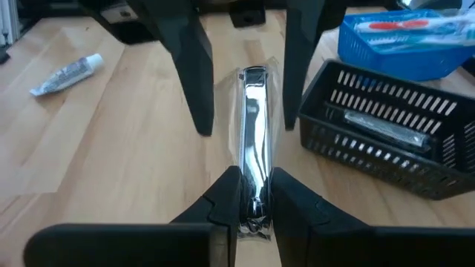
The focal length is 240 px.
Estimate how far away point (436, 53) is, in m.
0.308
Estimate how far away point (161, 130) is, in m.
0.275
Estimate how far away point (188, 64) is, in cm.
11.3
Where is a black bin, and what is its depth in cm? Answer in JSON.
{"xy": [431, 170], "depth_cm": 18.4}
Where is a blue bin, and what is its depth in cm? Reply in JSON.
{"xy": [424, 64], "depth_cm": 32.1}
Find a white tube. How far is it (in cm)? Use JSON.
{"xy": [79, 70], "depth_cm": 33.0}
